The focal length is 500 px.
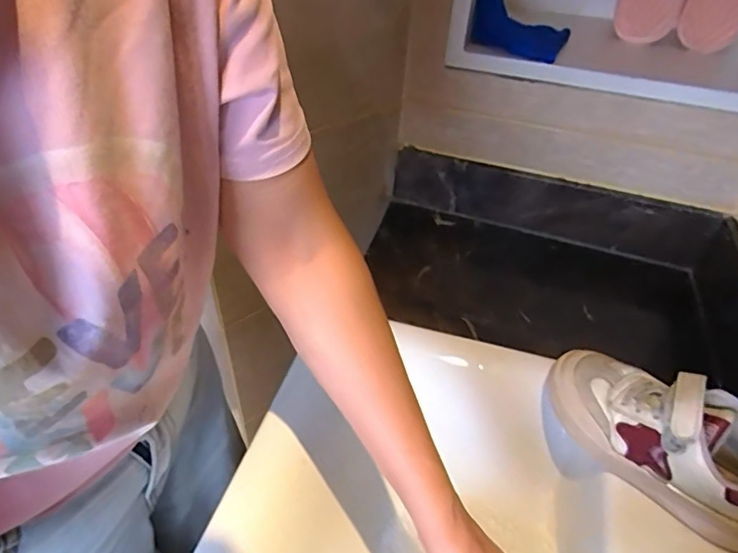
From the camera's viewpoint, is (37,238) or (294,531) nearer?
(37,238)

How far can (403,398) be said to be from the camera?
0.342 metres

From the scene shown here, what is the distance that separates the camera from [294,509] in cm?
43.4

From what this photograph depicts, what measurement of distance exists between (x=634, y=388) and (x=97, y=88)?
0.462 metres

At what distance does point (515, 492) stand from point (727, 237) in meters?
0.500

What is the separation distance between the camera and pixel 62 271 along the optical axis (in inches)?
7.35

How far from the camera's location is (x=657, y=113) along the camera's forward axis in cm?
71.7

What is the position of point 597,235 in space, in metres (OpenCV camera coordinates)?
(0.369, -0.066, 0.855)

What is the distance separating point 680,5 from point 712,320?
466 mm

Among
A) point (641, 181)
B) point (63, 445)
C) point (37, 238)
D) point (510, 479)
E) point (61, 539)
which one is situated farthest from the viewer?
point (641, 181)

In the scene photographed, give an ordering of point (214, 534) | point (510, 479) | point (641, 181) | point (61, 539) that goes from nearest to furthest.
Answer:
point (61, 539)
point (214, 534)
point (510, 479)
point (641, 181)

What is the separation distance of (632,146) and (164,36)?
2.398 ft

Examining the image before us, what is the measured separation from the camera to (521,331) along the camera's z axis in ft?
2.341

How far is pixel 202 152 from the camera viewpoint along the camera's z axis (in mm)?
251

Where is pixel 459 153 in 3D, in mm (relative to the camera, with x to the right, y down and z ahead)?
(147, -202, 854)

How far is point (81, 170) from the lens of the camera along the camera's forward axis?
178mm

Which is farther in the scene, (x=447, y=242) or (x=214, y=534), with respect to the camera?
(x=447, y=242)

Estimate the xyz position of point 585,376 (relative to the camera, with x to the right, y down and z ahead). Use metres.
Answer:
(0.195, 0.091, 0.470)

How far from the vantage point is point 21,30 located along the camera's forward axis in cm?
16.0

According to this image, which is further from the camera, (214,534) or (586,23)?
(586,23)

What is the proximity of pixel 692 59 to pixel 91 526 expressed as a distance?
92.6 cm

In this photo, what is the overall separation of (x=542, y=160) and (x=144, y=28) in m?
0.730

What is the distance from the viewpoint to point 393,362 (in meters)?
0.344
